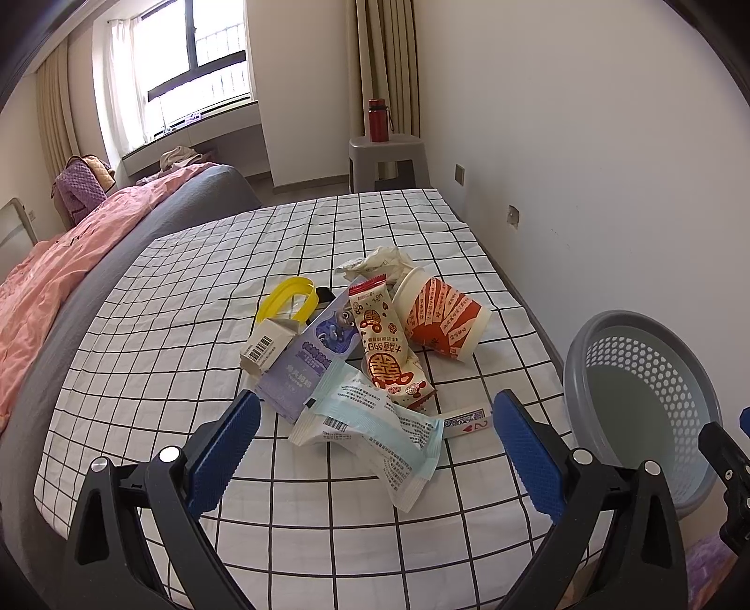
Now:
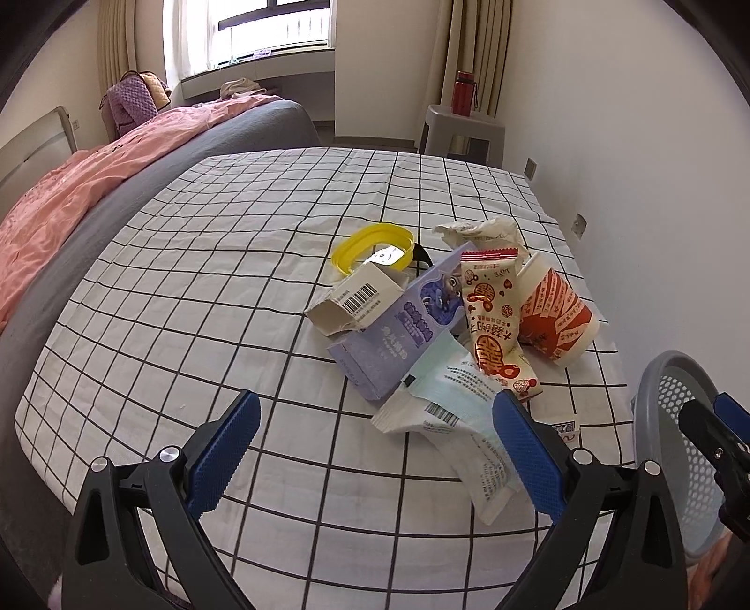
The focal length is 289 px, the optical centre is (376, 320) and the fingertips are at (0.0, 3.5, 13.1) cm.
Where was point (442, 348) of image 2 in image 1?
[337, 372]
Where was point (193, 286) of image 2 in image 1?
[158, 361]
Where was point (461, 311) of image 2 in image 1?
[356, 337]
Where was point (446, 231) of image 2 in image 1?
[345, 270]
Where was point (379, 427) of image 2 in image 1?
[295, 443]
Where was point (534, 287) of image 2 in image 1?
[413, 301]
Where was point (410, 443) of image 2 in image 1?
[331, 453]
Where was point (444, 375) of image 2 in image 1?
[337, 393]
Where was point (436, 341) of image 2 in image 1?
[331, 368]
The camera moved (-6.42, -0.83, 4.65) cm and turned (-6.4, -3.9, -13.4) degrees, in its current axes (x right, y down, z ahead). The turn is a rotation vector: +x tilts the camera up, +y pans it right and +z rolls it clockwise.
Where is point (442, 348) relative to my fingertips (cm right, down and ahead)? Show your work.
In image 1: (337, 372)
Lens distortion: small
With the camera's turn undone = (337, 372) rotated by (6.4, 3.9, 13.4) degrees = (350, 331)
Disparity in x = 350 - 442 = -92 px
Pixels from centre = 350 - 376 = -26 px
Depth = (focal length * move right - pixels from centre * move ahead) / disparity = (289 * (-6.42) - (-26) * 4.65) / (-92) = (-1855.38 - (-120.9)) / (-92) = -1734.48 / (-92) = 18.9 cm
Right of the camera = (x - centre x) * depth / focal length = (442 - 376) * 18.9 / 289 = 4.3 cm
Down from the camera = (y - centre y) * depth / focal length = (348 - 320) * 18.9 / 289 = 1.8 cm
Offset = (right, down, depth) - fingertips = (4.3, 1.8, 18.9) - (0.0, 3.5, 13.1) = (4.3, -1.7, 5.8) cm
Would closing now pinch that exact spot? no
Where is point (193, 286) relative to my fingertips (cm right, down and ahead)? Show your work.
In image 1: (158, 361)
Lens distortion: too large to triangulate
Estimated depth ≈ 25.8 cm
Right of the camera ≈ -19.3 cm
Down from the camera ≈ -3.5 cm
Offset = (right, down, depth) - fingertips = (-19.3, -3.5, 25.8) - (0.0, 3.5, 13.1) = (-19.3, -7.0, 12.7) cm
Would closing now pinch that exact spot? no
